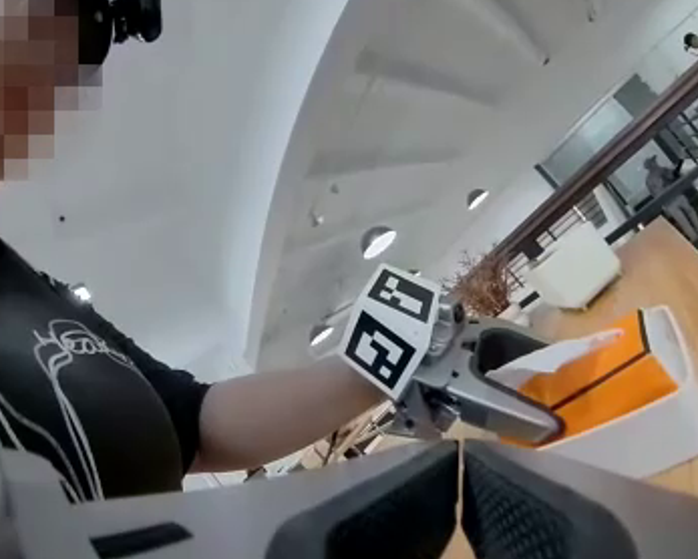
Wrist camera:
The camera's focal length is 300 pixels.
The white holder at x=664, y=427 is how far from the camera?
0.11 m

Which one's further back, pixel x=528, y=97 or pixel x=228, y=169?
Pixel x=528, y=97

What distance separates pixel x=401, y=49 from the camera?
3.73 m

